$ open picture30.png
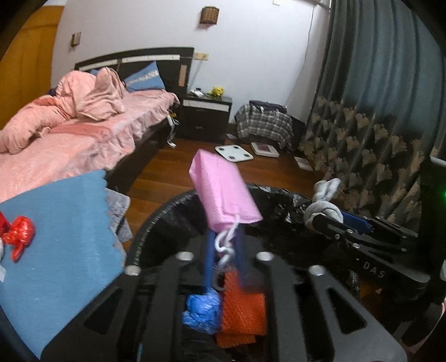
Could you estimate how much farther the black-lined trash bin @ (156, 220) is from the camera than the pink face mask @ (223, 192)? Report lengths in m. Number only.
0.12
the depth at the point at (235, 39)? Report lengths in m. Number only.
1.43
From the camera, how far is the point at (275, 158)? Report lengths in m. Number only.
1.76
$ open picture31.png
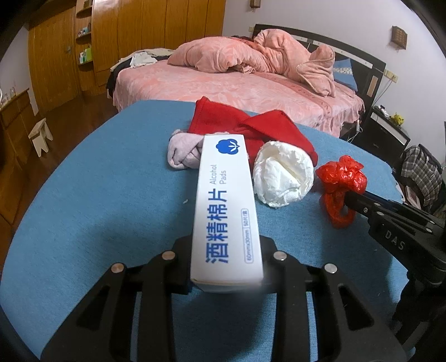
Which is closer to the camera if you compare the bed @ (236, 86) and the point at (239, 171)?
point at (239, 171)
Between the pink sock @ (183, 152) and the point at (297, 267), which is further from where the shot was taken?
pink sock @ (183, 152)
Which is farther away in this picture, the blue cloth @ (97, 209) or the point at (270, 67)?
point at (270, 67)
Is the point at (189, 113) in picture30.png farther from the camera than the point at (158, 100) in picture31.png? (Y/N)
Y
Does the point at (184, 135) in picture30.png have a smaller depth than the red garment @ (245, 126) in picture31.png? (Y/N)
N
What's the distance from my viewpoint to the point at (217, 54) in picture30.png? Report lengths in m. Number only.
1.55
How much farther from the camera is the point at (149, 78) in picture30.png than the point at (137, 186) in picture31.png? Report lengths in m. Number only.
1.30
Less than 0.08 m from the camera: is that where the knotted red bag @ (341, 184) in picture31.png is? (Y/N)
N
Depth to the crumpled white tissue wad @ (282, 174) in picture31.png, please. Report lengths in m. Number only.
0.14
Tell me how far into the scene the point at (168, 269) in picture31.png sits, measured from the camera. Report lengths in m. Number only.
0.07
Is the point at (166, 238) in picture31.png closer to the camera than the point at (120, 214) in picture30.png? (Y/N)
Y
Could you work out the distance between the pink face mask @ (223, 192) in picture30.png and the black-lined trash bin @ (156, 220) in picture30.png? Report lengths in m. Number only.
0.16
